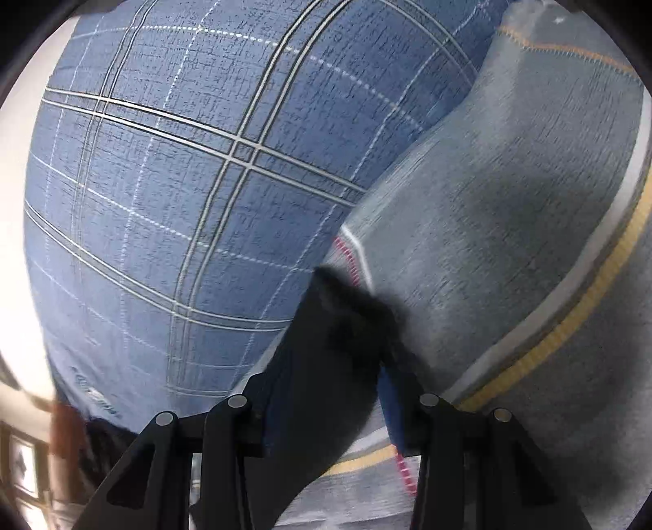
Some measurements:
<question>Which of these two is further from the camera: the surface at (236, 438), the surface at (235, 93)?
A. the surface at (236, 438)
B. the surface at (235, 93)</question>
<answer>B. the surface at (235, 93)</answer>
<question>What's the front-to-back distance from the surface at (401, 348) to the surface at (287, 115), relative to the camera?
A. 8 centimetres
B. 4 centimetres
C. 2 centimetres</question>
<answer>C. 2 centimetres</answer>
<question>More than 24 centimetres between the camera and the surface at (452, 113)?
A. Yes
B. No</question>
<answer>B. No</answer>
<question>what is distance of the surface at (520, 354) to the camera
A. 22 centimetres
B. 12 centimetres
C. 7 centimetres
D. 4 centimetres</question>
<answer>C. 7 centimetres</answer>
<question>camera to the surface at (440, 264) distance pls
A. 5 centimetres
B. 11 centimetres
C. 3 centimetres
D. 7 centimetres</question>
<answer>B. 11 centimetres</answer>
